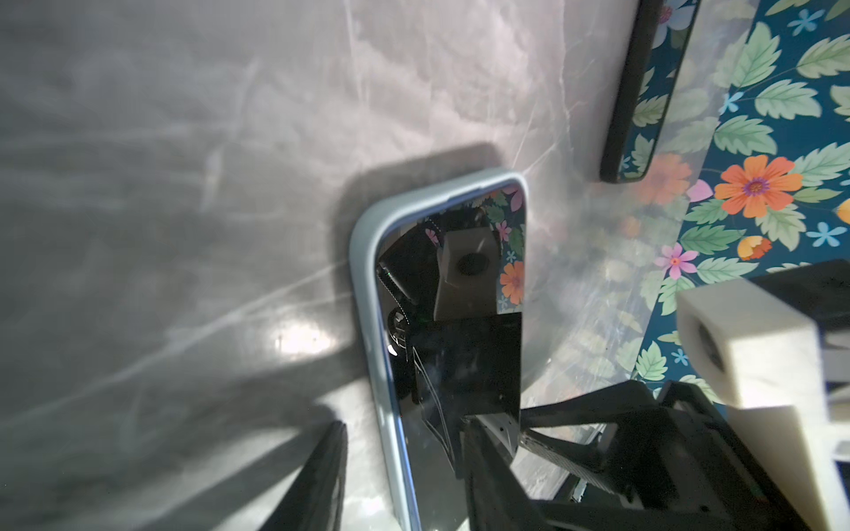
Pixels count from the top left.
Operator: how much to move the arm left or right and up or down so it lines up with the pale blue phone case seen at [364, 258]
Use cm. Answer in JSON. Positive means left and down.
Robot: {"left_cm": 1.1, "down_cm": -5.4}
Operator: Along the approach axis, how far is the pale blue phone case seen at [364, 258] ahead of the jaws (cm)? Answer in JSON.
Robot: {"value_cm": 1.1}
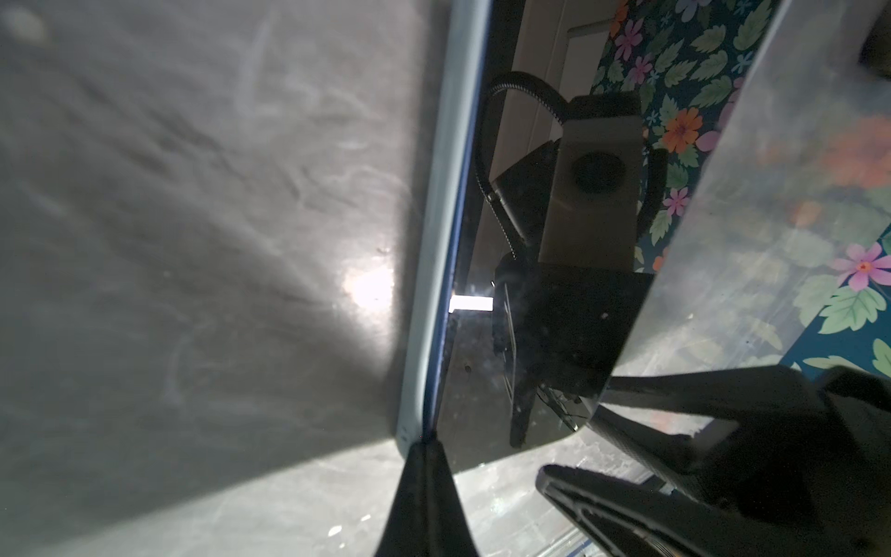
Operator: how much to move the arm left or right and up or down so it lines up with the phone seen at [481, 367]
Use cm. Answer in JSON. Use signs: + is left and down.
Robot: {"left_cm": -1.5, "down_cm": -3.1}
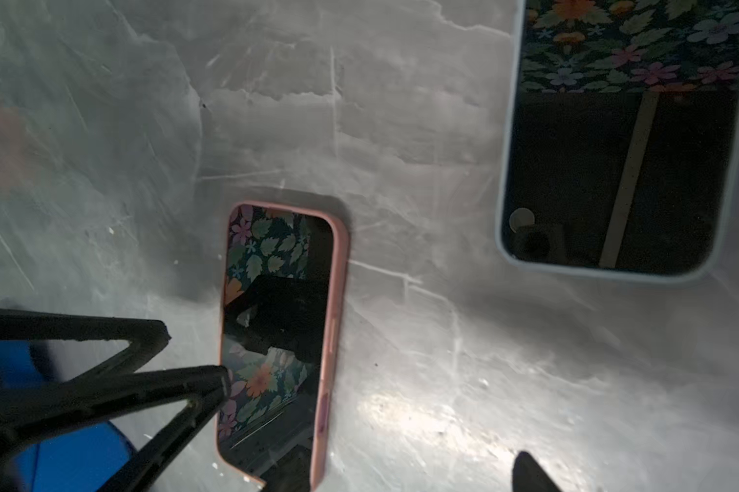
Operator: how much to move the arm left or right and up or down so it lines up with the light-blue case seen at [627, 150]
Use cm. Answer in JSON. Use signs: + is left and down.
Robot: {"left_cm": -8.3, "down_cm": -7.4}
